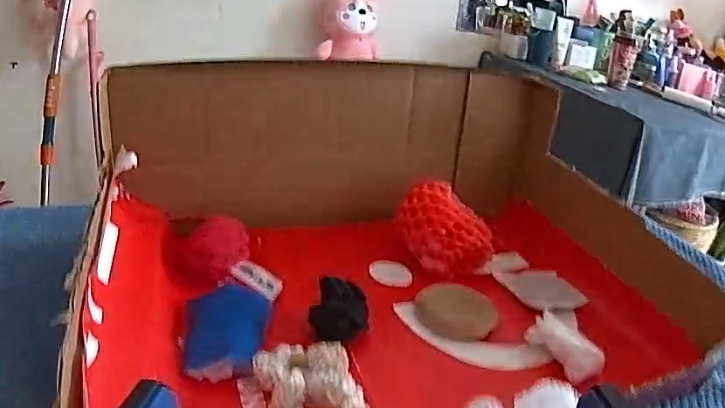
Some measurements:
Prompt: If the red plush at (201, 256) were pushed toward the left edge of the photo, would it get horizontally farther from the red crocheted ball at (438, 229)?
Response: Yes

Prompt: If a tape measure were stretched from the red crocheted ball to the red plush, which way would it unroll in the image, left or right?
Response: Left

